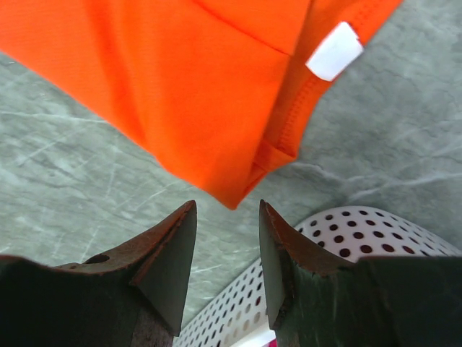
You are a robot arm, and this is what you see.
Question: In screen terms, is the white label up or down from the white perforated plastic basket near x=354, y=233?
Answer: up

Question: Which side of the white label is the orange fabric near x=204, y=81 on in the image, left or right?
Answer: left

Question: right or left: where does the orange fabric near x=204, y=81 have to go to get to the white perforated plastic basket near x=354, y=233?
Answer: right

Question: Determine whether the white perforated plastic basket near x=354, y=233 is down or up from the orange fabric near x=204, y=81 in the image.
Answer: down

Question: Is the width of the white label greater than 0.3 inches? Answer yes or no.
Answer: yes

